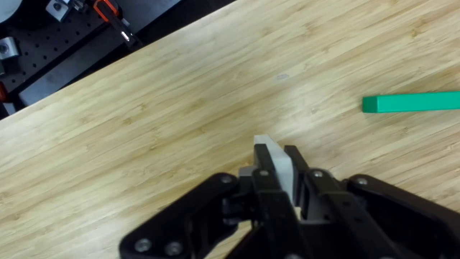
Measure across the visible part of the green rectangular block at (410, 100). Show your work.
Real size ~ 1.5 cm
Opposite edges: (410, 93), (411, 111)
Size in the image = sqrt((411 - 410)**2 + (111 - 93)**2) = 18 px
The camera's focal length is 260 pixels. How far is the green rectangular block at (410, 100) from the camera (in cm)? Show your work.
Depth = focal length * real size / size in the image = 260 * 1.5 / 18 = 21.7 cm
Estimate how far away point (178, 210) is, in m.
0.10
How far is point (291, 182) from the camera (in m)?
0.15
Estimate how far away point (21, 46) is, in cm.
47.7
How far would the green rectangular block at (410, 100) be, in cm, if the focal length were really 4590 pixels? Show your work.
Depth = focal length * real size / size in the image = 4590 * 1.5 / 18 = 382.5 cm
